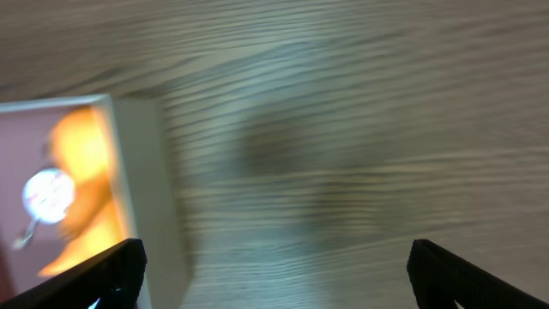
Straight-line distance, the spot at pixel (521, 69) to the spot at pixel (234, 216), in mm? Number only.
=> 301
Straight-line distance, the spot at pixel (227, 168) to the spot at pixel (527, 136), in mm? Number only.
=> 287
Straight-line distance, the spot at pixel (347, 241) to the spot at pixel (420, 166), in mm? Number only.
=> 103
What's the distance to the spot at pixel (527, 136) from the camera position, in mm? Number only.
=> 261
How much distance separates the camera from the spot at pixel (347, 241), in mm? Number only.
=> 282
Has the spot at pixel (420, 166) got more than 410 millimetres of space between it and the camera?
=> no
